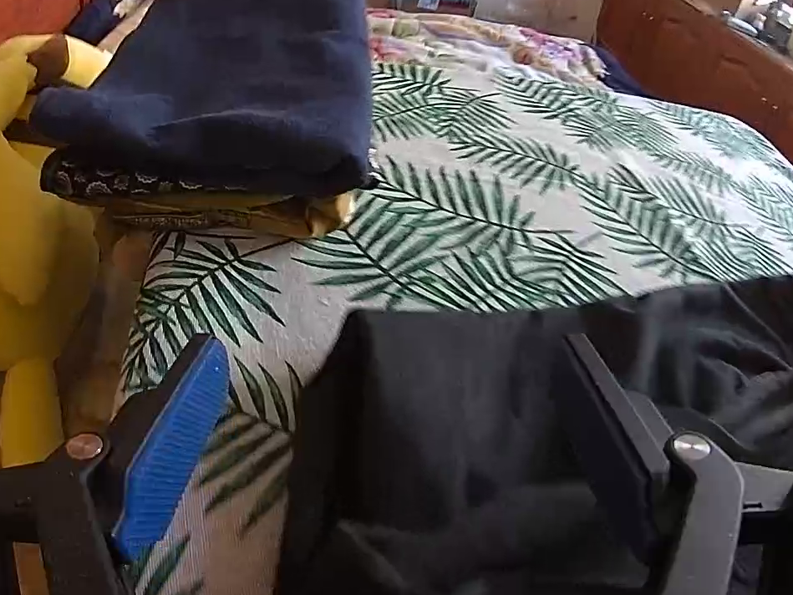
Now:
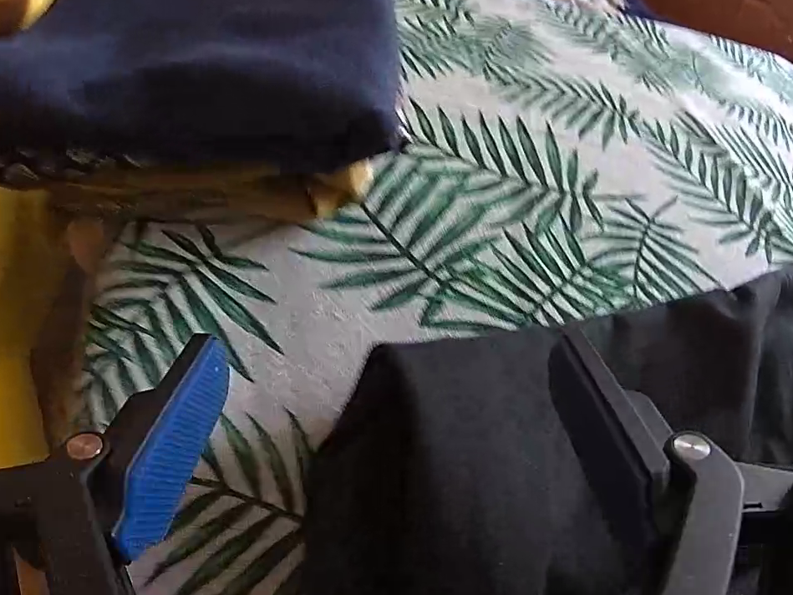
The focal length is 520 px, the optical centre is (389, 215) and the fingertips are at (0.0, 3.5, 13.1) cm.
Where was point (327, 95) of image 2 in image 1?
[320, 144]
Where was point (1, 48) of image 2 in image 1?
[86, 94]
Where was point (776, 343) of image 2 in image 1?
[677, 339]
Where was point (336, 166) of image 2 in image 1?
[327, 196]
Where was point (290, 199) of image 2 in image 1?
[293, 221]
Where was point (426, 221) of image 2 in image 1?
[393, 243]
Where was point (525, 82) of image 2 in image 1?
[481, 143]
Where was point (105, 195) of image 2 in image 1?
[156, 210]
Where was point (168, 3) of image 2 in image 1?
[201, 71]
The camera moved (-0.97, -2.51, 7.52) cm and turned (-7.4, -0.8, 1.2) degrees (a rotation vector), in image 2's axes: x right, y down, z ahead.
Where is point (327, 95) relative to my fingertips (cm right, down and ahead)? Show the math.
In image 1: (320, 144)
Lens distortion: too large to triangulate
Depth by eye: about 14.9 cm
Right of the camera = (x - centre x) * depth / focal length = (327 - 389) * 14.9 / 520 = -1.8 cm
Down from the camera = (y - centre y) * depth / focal length = (95 - 215) * 14.9 / 520 = -3.4 cm
From the fingertips = (right, down, depth) - fingertips = (-1.8, -3.4, 14.9) - (0.0, 3.5, 13.1) = (-1.8, -6.9, 1.8) cm
If I closed now, would that point be between the fingertips? no
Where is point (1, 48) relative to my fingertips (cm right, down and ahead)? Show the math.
In image 1: (86, 94)
Lens distortion: too large to triangulate
Depth by eye: about 13.9 cm
Right of the camera: about -13.8 cm
Down from the camera: about -5.9 cm
From the fingertips = (right, down, depth) - fingertips = (-13.8, -5.9, 13.9) - (0.0, 3.5, 13.1) = (-13.8, -9.4, 0.8) cm
If I closed now, would that point be between the fingertips? no
